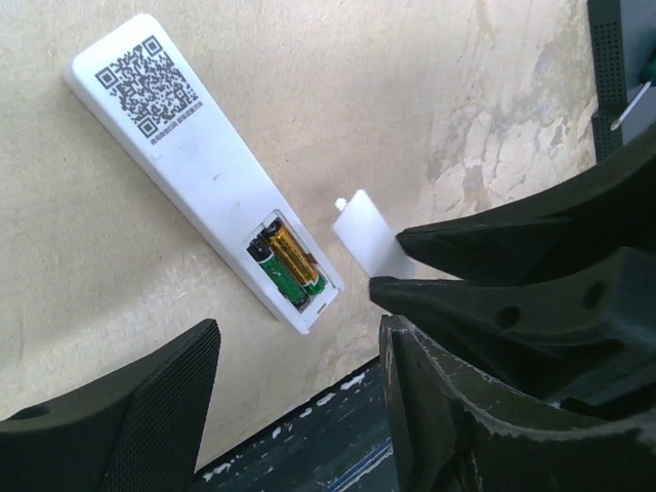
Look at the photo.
### Any idea how far the point at (382, 312) is from the point at (154, 466)?
(A) 123 millimetres (B) 201 millimetres
(B)

### Could you check which is nearer to the camera, the point at (306, 415) or the point at (283, 310)?
(A) the point at (306, 415) (B) the point at (283, 310)
(B)

### The point at (548, 46) farther than the point at (4, 187) by?
(A) 395 millimetres (B) 202 millimetres
(B)

### which is deeper the point at (417, 97) or the point at (154, 466)
(A) the point at (417, 97) (B) the point at (154, 466)
(A)

### Find the distance between the point at (382, 312) and the camera.
(A) 279 millimetres (B) 94 millimetres (C) 162 millimetres (D) 480 millimetres
(A)

